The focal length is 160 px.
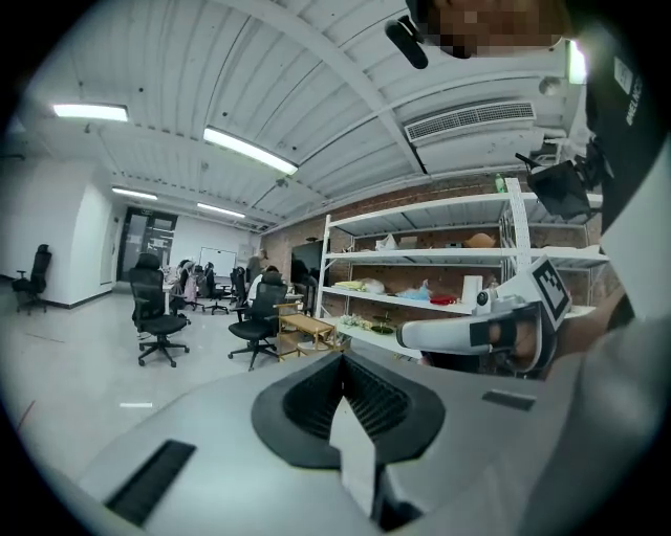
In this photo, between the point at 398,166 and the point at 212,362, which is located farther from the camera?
the point at 398,166

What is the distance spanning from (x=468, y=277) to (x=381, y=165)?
6.404ft

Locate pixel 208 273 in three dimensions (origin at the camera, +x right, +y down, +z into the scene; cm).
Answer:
(-297.0, 3.6, 297.0)

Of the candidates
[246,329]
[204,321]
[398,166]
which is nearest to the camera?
[246,329]

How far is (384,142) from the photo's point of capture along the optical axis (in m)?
1.63

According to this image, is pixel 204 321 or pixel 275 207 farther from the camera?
pixel 275 207

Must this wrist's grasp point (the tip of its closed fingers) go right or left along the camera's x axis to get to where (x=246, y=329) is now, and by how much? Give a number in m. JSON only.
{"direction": "left", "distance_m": 1.091}

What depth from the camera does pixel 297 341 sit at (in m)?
1.54

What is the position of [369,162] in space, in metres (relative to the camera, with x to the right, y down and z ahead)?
(0.436, -1.619, 2.045)

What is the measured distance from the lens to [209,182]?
2.51 m

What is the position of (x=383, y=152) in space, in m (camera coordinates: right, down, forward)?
(0.582, -1.622, 1.798)

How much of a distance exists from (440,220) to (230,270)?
5626 millimetres

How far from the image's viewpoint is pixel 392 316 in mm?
2002

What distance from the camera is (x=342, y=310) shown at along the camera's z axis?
2.55m

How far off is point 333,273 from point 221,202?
11.233 ft

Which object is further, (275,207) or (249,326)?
(275,207)

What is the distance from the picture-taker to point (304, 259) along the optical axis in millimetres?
2683

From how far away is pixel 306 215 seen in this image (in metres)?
3.35

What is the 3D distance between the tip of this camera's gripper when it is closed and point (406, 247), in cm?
140.2

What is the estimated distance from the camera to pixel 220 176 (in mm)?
2359

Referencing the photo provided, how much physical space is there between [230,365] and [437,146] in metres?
3.26

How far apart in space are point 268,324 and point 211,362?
85.8 centimetres

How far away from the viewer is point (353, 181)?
256.1 centimetres

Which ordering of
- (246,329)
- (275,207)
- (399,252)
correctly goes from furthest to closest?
(275,207) → (246,329) → (399,252)

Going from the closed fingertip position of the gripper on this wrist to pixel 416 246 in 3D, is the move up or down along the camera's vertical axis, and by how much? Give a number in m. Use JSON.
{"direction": "up", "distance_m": 0.284}

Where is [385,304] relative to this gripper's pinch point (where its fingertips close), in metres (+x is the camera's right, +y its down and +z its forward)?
(0.610, 0.385, 1.986)

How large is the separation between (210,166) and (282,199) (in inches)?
65.86
